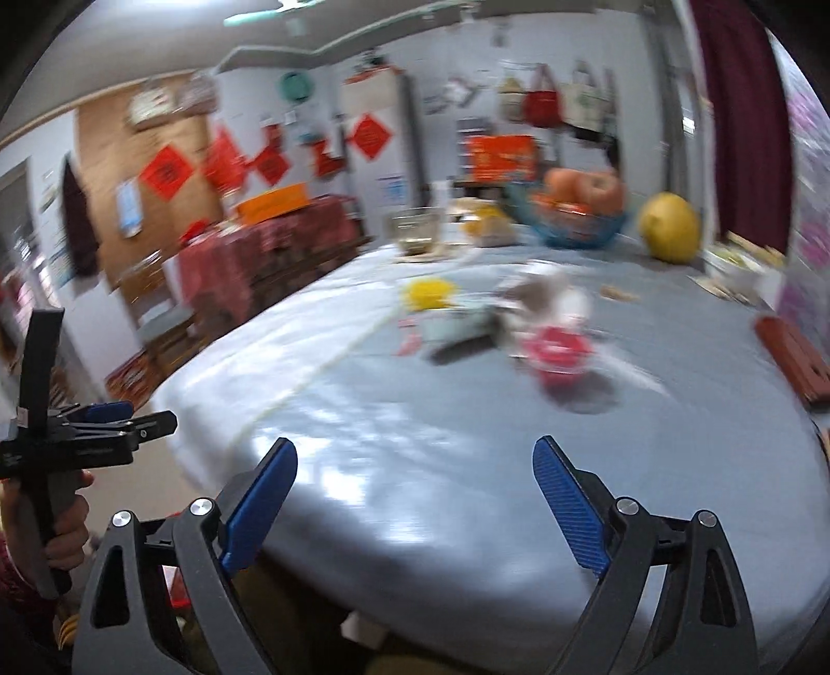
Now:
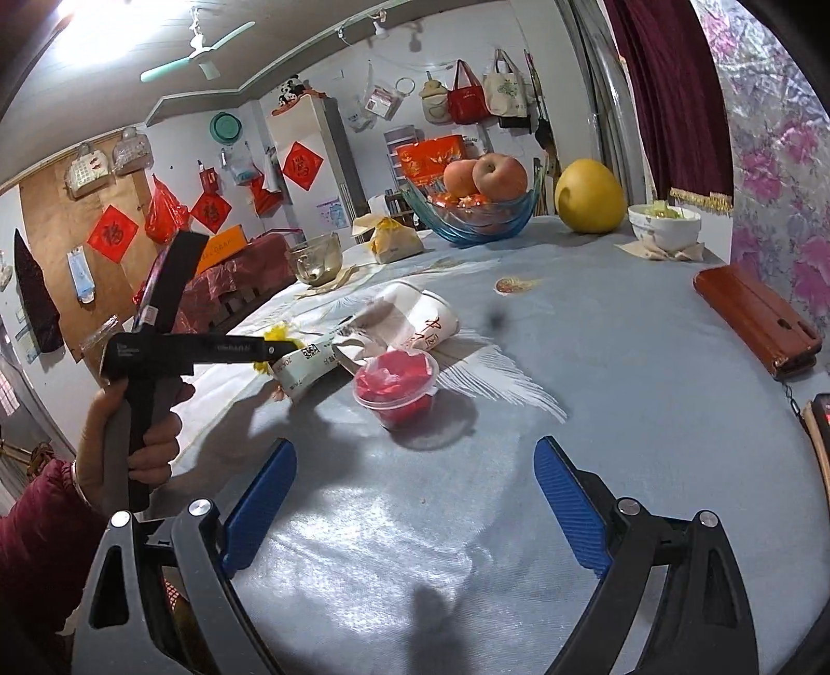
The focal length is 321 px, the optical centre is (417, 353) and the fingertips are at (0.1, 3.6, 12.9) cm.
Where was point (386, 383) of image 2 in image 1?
[556, 351]
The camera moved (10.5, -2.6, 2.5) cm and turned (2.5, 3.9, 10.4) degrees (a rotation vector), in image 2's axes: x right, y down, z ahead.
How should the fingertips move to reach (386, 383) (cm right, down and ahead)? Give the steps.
Same point in image 1: (556, 351)
Lens distortion: too large to triangulate
Depth ≈ 19.8 cm
Right of the camera = (x - centre x) * depth / focal length = (386 - 417) * 19.8 / 321 = -1.9 cm
Down from the camera = (y - centre y) * depth / focal length = (383 - 353) * 19.8 / 321 = 1.9 cm
From the fingertips = (right, down, depth) - fingertips = (-1.9, 1.9, 19.8) - (0.1, 3.6, 12.9) = (-2.0, -1.7, 6.9) cm
Is that point where the fingertips would close? no
